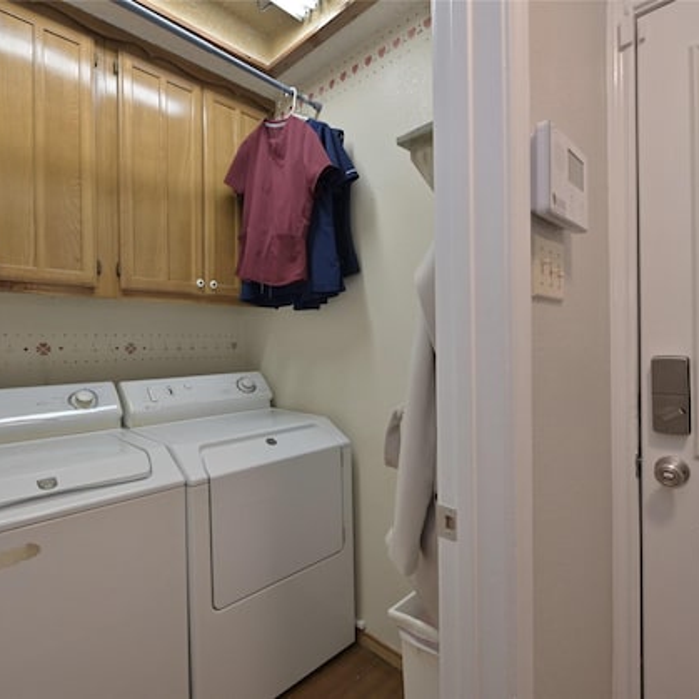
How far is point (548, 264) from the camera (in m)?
0.79
